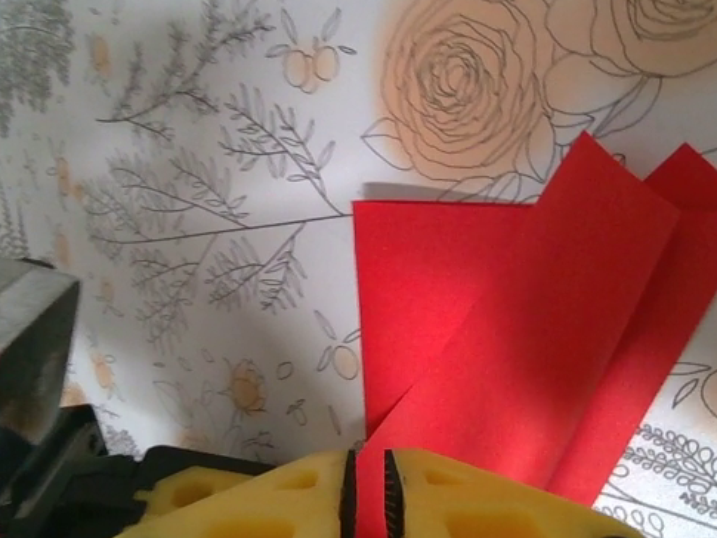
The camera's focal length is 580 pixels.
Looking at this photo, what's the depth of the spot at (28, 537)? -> 13.4 cm
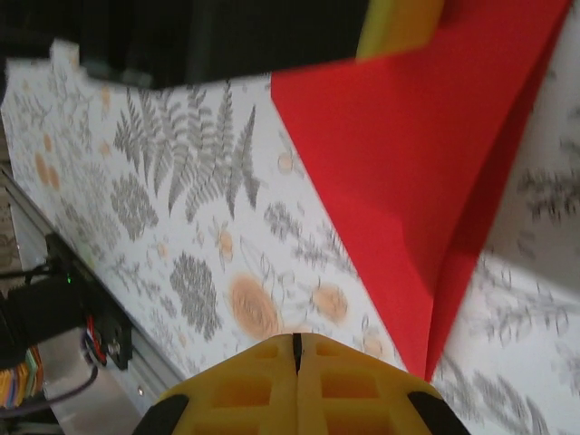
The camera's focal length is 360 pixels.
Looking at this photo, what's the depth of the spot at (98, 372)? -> 45.9 cm
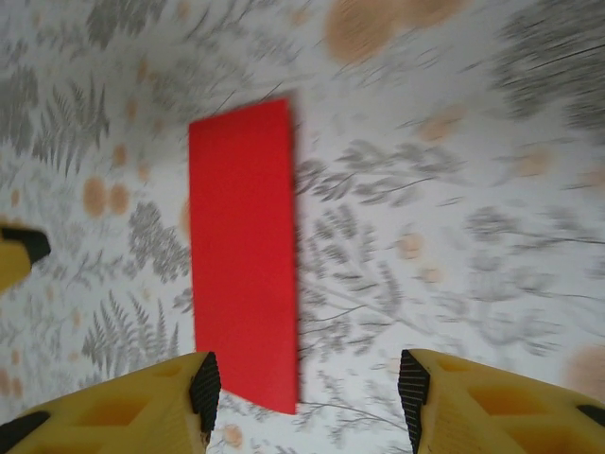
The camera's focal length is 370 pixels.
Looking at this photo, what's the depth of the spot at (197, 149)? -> 27.6 cm
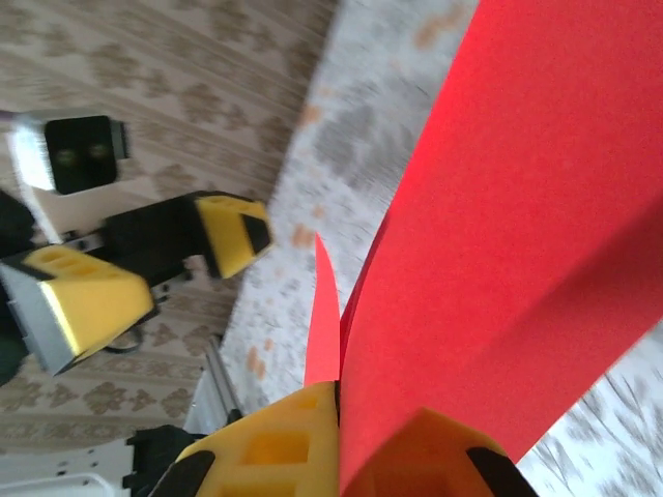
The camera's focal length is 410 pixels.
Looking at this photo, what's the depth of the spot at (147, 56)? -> 62.7 cm
